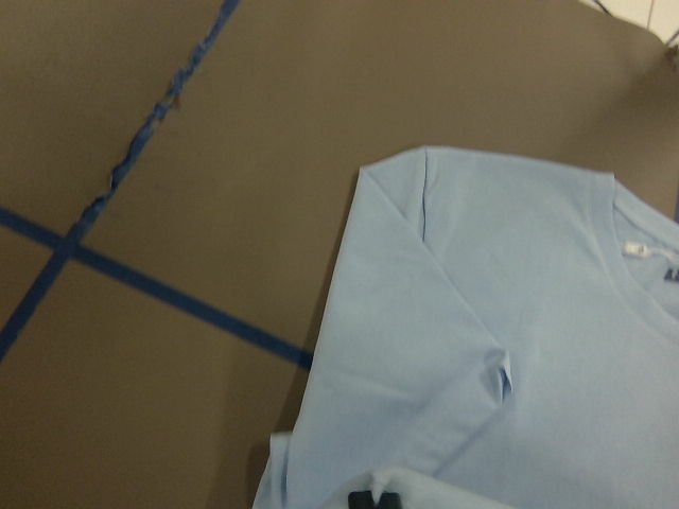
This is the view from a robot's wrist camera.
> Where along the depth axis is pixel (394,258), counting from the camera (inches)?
13.5 in
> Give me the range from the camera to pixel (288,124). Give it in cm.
35.9 cm
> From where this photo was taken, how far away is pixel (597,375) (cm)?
34.5 cm
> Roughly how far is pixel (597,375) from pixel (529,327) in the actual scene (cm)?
5.8 cm
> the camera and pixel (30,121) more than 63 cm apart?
no
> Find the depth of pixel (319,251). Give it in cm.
33.2 cm
